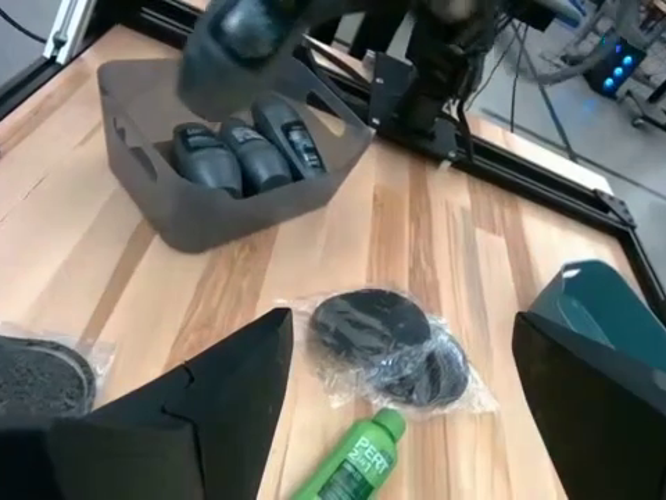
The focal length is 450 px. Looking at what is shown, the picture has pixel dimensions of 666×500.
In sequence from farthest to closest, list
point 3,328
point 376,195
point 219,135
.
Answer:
point 376,195 → point 219,135 → point 3,328

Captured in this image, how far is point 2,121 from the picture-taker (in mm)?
374

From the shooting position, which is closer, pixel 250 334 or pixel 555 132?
pixel 250 334

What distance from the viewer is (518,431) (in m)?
0.366

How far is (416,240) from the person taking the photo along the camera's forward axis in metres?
0.475

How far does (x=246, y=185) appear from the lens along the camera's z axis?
389 millimetres

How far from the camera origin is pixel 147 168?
316mm

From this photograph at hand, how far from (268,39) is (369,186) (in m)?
0.291

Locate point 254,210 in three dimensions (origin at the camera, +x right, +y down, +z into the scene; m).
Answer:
(-0.062, -0.031, 0.365)

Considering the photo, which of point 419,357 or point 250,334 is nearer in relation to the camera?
point 250,334

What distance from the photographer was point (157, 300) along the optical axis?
0.325m

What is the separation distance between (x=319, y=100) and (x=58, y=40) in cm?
25.1

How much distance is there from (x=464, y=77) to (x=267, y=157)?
0.262 metres

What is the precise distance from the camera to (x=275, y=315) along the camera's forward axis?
0.103 m

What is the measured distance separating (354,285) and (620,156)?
396.6 cm

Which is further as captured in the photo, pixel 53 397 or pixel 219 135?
pixel 219 135

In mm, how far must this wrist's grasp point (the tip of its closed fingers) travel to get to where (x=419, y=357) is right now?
253

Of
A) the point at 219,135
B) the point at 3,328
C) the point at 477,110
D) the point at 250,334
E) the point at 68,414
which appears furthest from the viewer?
the point at 477,110

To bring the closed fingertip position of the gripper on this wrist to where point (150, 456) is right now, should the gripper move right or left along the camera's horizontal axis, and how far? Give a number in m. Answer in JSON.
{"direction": "left", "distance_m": 0.037}

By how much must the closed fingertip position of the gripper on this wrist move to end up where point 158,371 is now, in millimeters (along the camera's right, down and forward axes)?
(-128, 59, 187)

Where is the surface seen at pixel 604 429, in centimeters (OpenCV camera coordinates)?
(4.4, 2.9, 7.0)

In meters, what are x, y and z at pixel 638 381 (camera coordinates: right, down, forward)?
(0.048, 0.020, 0.067)

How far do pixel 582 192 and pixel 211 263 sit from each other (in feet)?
1.881

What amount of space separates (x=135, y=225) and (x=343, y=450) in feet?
0.749

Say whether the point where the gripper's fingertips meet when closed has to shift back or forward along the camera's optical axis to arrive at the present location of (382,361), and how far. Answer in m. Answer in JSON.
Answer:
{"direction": "forward", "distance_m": 0.229}

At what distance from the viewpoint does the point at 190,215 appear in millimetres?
323

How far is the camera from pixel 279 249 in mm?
397
